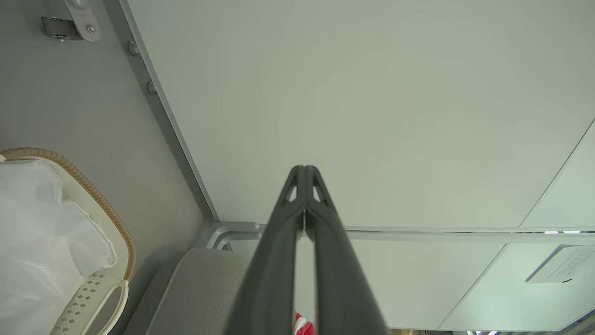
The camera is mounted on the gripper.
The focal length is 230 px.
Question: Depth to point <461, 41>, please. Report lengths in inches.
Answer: Approx. 17.7in

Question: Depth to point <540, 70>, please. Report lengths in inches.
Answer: Approx. 18.0in

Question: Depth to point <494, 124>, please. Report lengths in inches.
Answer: Approx. 21.4in

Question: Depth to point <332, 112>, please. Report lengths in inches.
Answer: Approx. 22.9in

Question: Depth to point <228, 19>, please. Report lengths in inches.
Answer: Approx. 18.9in

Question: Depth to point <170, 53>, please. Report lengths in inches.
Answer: Approx. 20.9in

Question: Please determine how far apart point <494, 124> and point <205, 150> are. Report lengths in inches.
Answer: Approx. 30.8in

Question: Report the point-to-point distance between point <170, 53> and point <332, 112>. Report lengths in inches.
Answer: Approx. 16.4in

